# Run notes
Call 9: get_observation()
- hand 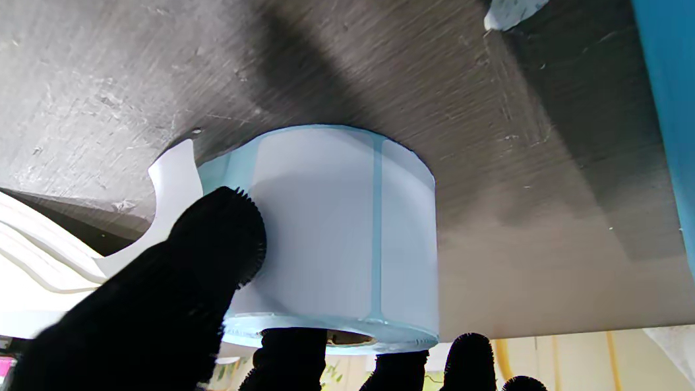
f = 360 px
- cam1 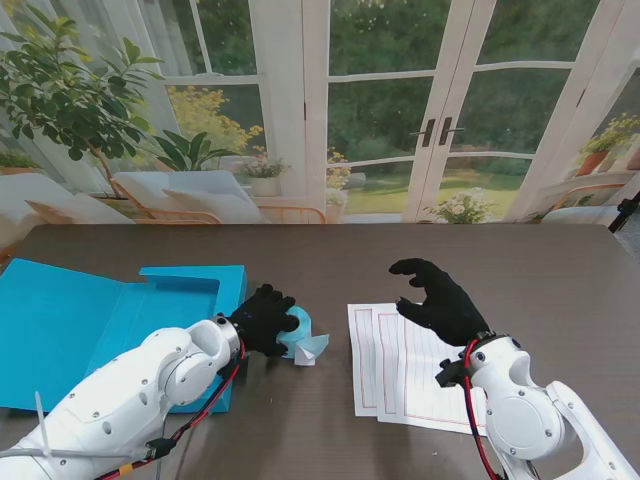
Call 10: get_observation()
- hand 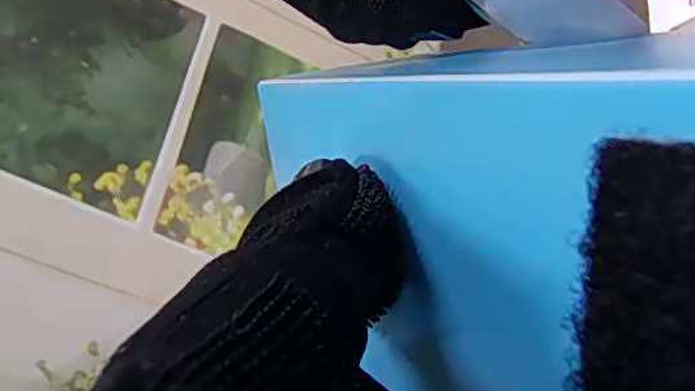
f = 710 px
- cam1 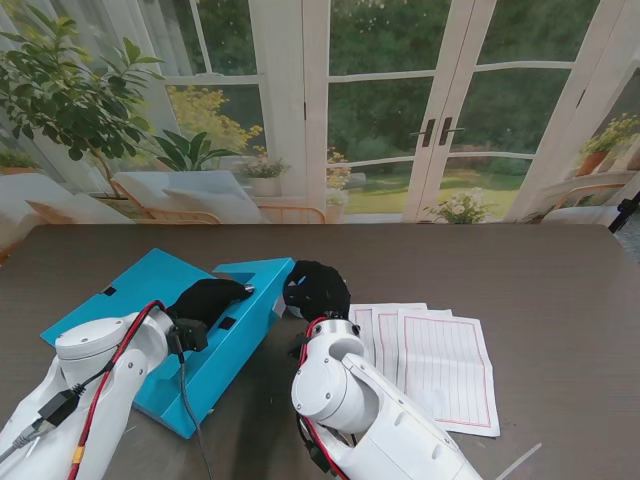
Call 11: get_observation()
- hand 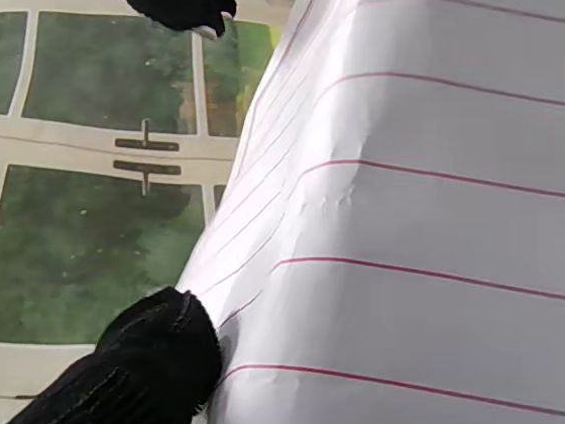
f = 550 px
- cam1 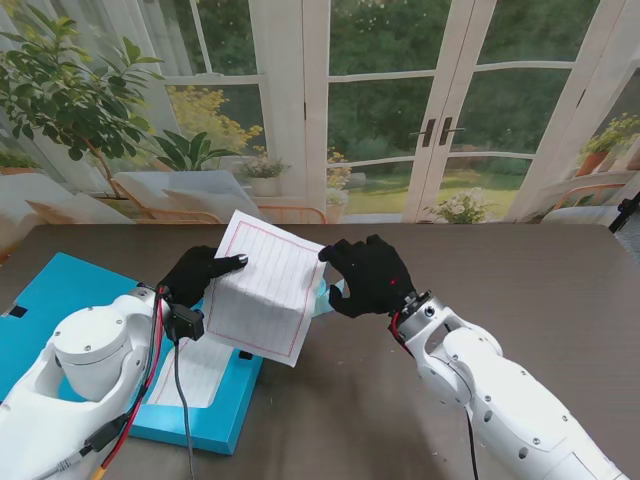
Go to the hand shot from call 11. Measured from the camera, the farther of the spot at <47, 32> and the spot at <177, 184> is the spot at <47, 32>.
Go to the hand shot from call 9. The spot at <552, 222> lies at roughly 6 inches from the camera.
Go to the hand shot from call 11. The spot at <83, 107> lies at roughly 24 inches from the camera.
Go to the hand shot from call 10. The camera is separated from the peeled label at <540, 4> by 6 inches.
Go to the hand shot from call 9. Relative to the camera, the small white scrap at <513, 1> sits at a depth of 3 inches.
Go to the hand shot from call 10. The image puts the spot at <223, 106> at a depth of 21 inches.
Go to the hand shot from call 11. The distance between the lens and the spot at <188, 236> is 21 inches.
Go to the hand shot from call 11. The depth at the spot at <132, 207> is 22 inches.
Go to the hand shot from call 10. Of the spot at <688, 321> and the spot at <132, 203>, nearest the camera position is the spot at <688, 321>.
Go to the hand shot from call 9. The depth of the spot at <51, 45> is 4 inches.
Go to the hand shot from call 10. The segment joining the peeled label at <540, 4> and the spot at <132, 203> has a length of 15 inches.
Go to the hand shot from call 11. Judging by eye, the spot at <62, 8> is 29 inches from the camera.
